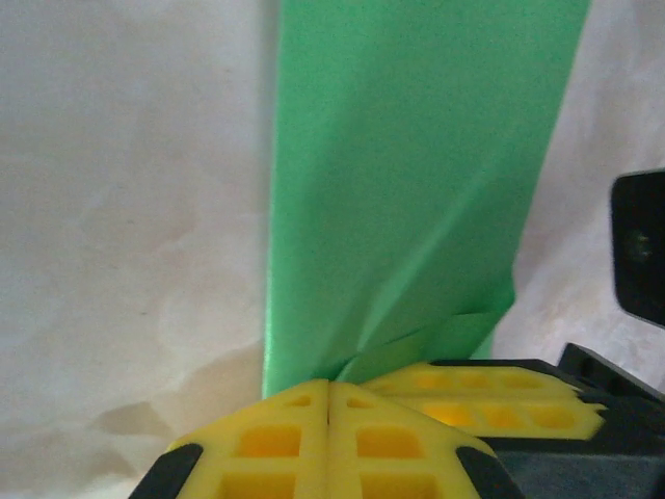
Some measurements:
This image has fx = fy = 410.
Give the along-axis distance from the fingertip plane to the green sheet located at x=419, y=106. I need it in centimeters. about 2.5 centimeters
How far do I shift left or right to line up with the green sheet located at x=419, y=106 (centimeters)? right 1.9 centimeters
